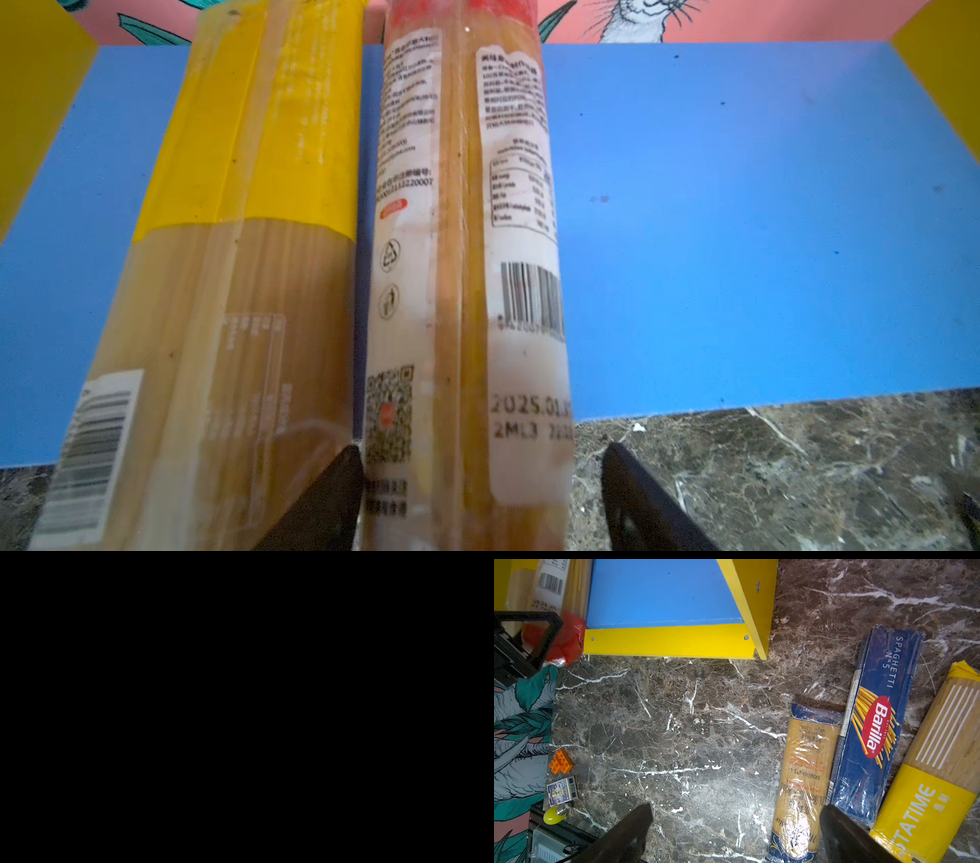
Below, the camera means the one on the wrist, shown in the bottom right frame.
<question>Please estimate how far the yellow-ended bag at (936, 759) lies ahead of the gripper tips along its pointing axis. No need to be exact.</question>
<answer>120 mm</answer>
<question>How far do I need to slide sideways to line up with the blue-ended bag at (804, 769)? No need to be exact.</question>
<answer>116 mm to the right</answer>
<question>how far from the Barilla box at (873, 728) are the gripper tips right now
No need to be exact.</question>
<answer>247 mm</answer>
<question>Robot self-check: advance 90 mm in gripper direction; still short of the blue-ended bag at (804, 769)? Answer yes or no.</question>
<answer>Yes</answer>
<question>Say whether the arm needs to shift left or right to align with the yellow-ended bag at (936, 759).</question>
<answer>Right</answer>
